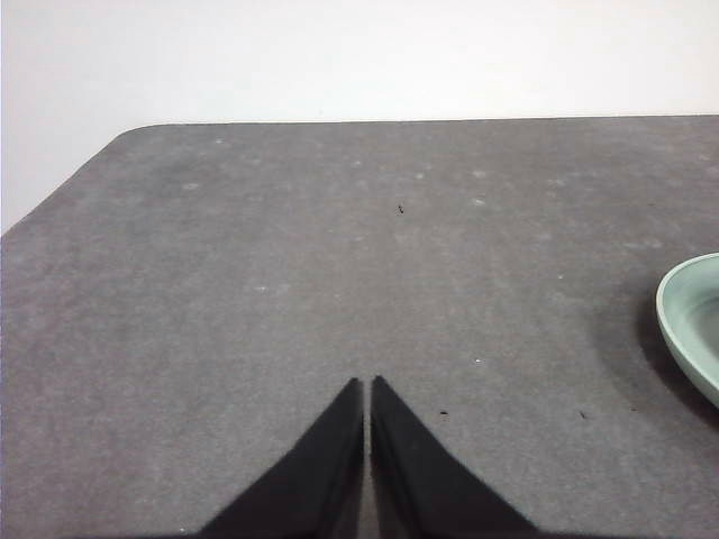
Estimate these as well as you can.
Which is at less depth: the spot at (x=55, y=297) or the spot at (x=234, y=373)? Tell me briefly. The spot at (x=234, y=373).
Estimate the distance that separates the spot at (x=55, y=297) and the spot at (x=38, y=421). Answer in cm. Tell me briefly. I get 11.8 cm.
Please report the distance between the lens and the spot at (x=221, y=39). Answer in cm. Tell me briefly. Somewhere near 63.1 cm.
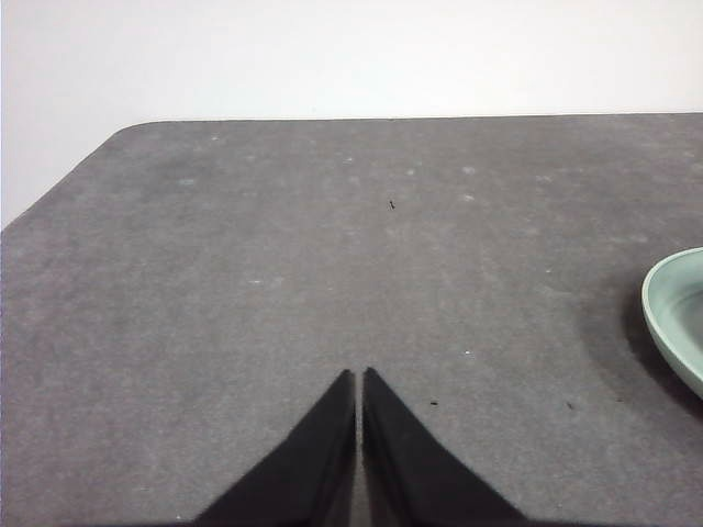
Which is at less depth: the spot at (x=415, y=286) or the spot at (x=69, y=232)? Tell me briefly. The spot at (x=415, y=286).
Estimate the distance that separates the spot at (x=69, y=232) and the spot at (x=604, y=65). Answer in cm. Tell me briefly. I get 67.0 cm.
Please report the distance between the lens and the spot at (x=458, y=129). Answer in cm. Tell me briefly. Somewhere near 66.0 cm.
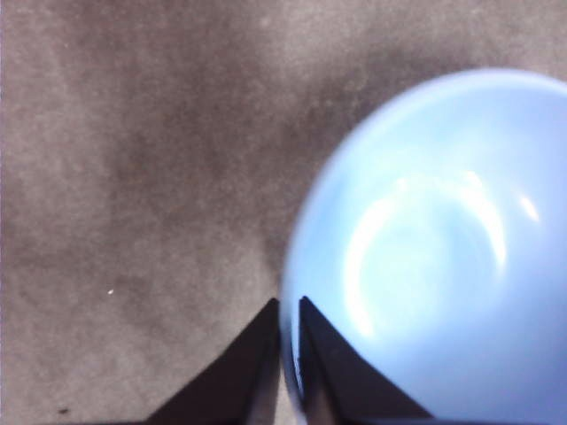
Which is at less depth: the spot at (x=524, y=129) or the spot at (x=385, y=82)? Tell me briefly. The spot at (x=524, y=129).
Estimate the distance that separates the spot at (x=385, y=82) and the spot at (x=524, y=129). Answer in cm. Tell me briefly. I get 5.8 cm.
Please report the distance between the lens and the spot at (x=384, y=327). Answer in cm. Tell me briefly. Somewhere near 15.6 cm.
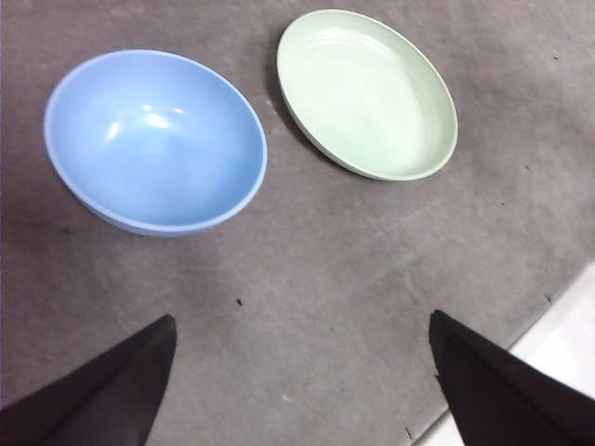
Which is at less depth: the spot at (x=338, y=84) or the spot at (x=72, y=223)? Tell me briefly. The spot at (x=72, y=223).
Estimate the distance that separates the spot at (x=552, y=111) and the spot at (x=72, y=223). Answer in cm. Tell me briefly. I get 60.0 cm.
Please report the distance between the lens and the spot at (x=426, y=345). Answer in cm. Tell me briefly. Somewhere near 35.4 cm.
